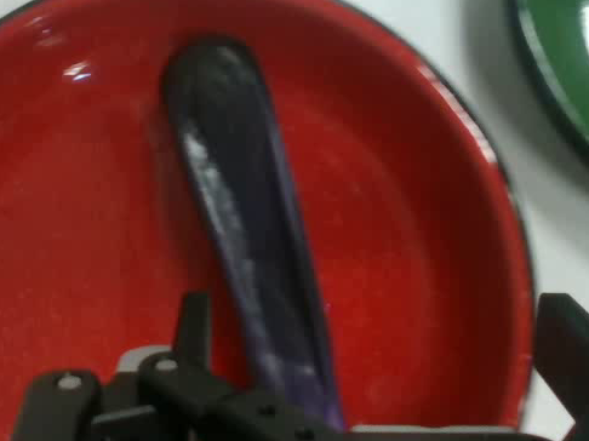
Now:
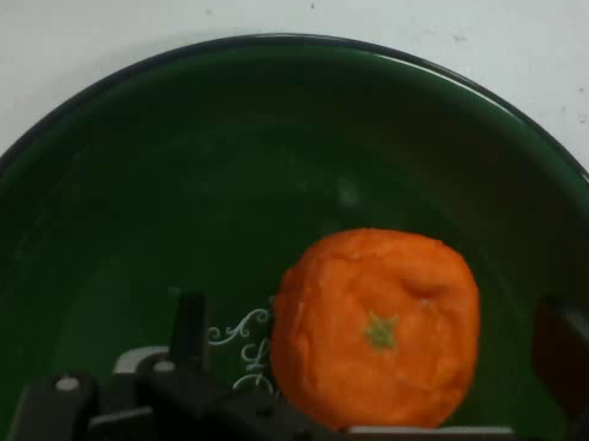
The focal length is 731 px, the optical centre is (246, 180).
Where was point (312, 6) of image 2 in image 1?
out of view
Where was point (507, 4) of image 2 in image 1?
out of view
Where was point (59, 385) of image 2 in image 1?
on the gripper
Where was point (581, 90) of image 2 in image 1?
out of view
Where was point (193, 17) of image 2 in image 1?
out of view
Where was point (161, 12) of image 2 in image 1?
out of view
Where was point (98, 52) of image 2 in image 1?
out of view
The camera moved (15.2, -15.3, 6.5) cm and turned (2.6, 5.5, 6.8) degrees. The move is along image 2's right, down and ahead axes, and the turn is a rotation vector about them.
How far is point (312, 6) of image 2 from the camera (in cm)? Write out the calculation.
Same point in image 1: out of view, so can't triangulate
Depth by eye ≈ 26.7 cm
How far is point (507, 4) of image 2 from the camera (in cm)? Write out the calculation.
Same point in image 1: out of view, so can't triangulate
Depth by eye ≈ 26.7 cm
